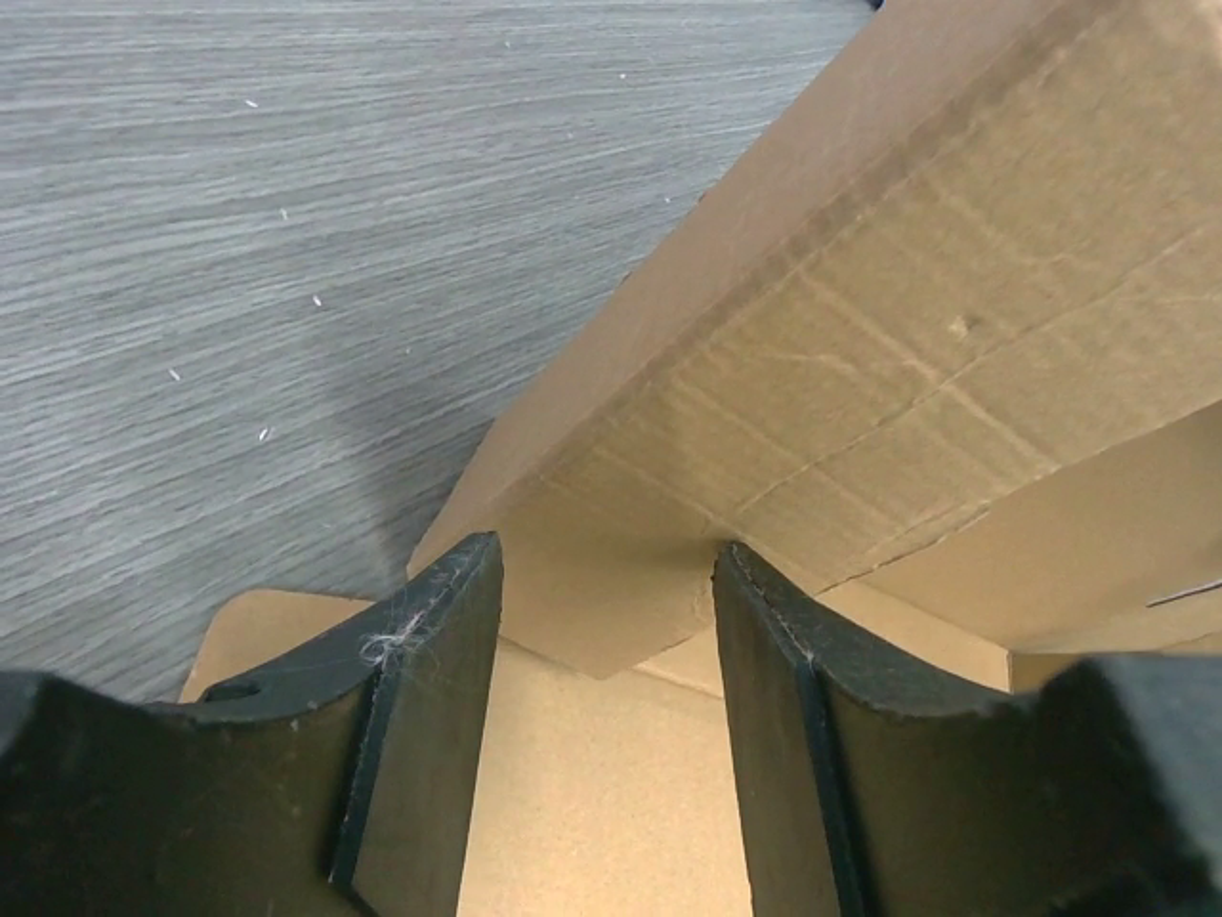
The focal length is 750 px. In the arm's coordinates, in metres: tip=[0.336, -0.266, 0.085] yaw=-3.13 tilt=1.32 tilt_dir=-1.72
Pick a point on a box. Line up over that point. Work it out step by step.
Box: at (913, 363)
Spot straight below the gripper: (598, 547)
Offset right in the picture ≈ 0.011 m
Offset up in the picture ≈ 0.014 m
Picture right, in the arm's axes = (cos(yaw), sin(yaw)) = (cos(-3.13), sin(-3.13)) = (-1.000, -0.012)
Picture up, in the arm's axes = (-sin(yaw), cos(yaw)) = (0.012, -1.000)
Move = offset right · picture right + offset up · picture up = 0.011 · (-1.000, -0.012) + 0.014 · (0.012, -1.000) = (-0.011, -0.014) m
Goal = tip + move = (0.336, -0.266) + (-0.011, -0.014) = (0.325, -0.280) m
Length of the move = √((-0.011)² + (-0.014)²) = 0.018 m
Lined up to begin with (within 0.02 m)? 0.018 < 0.02, so yes
